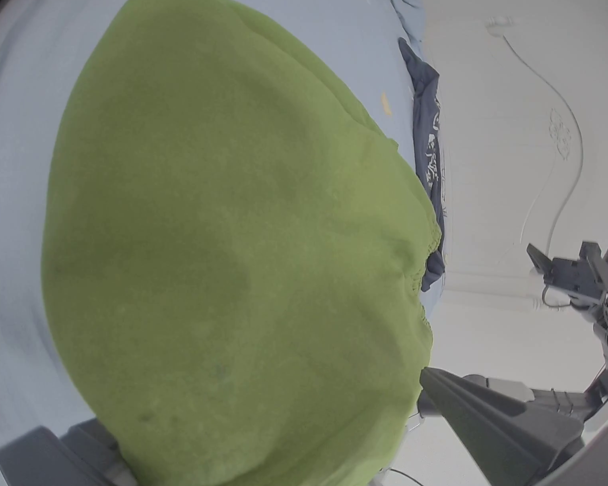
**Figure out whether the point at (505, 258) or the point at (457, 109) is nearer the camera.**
point at (505, 258)

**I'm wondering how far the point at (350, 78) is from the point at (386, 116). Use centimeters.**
9.8

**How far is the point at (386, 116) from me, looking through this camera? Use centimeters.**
25.0

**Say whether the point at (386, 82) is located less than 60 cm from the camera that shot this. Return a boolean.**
True

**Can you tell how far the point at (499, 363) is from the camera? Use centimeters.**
47.0

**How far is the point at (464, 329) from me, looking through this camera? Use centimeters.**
62.0

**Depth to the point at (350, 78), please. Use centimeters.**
17.8

